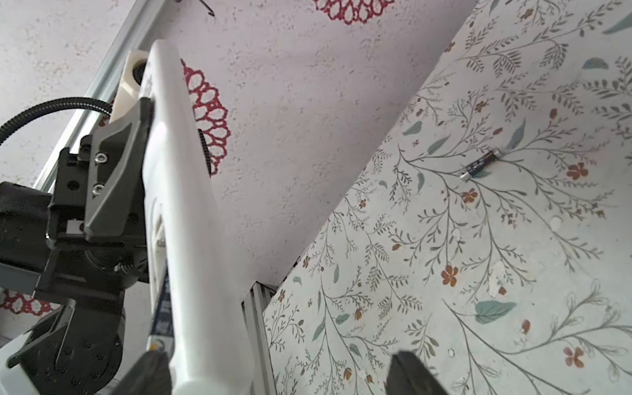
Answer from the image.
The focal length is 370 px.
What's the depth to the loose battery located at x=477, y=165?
It's about 14.8 inches away.
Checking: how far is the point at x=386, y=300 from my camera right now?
Somewhere near 15.7 inches.
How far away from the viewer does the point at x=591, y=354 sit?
It's about 9.8 inches away.
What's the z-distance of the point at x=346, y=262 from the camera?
19.0 inches from the camera.
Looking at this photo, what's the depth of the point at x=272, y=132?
Roughly 22.9 inches from the viewpoint.
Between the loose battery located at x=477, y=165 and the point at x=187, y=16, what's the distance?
approx 16.2 inches
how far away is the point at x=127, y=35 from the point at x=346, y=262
Somewhere around 15.6 inches.
